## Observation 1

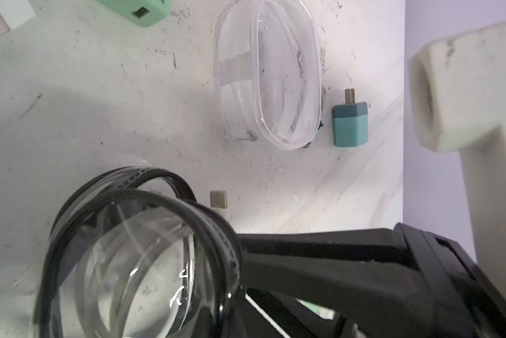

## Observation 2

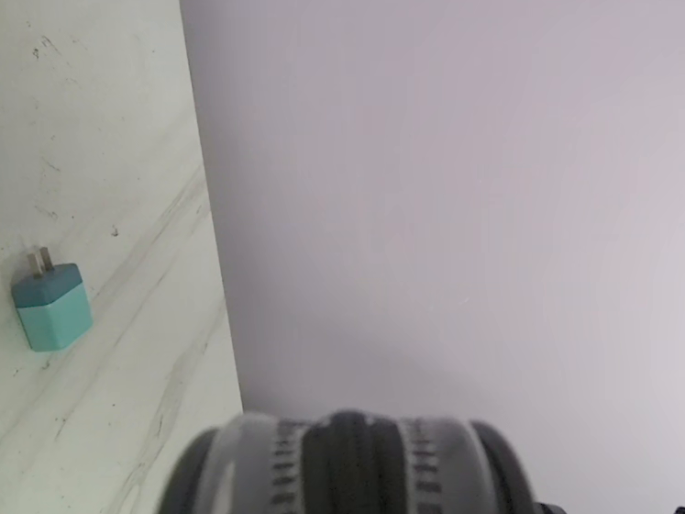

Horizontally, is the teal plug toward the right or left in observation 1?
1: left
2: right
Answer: 2
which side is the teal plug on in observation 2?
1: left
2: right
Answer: 1
